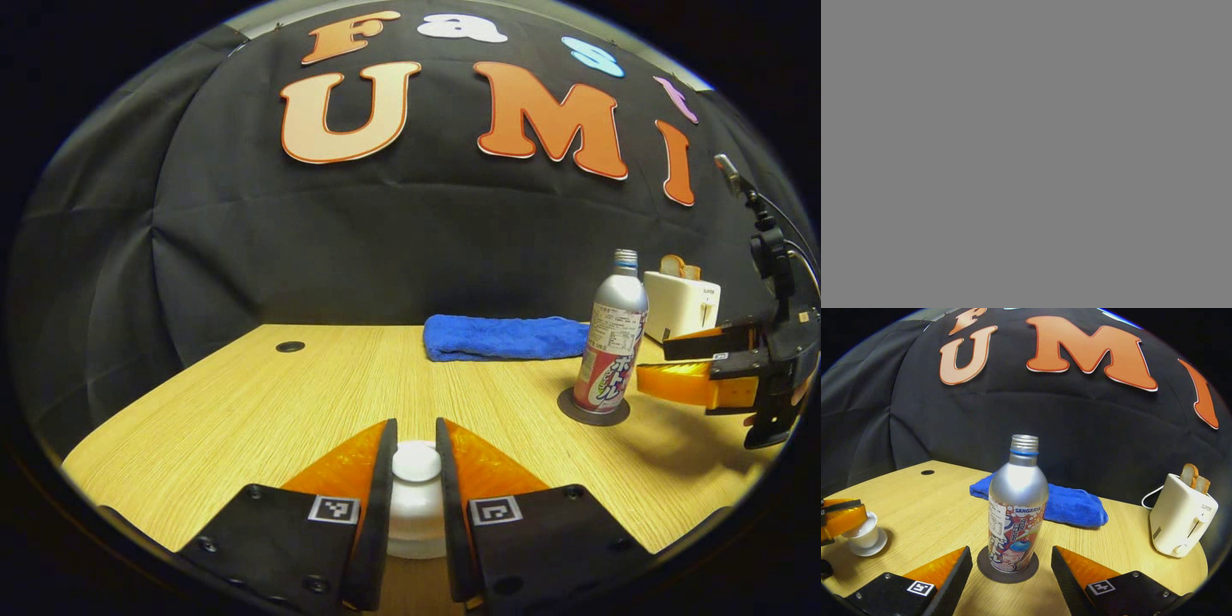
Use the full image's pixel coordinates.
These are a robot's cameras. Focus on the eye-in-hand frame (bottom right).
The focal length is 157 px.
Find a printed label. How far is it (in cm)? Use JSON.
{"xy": [1017, 504], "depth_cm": 10.9}
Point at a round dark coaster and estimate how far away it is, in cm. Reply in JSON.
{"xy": [1009, 577], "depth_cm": 14.6}
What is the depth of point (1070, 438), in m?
0.32
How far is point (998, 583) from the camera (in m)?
0.14
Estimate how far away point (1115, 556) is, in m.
0.17
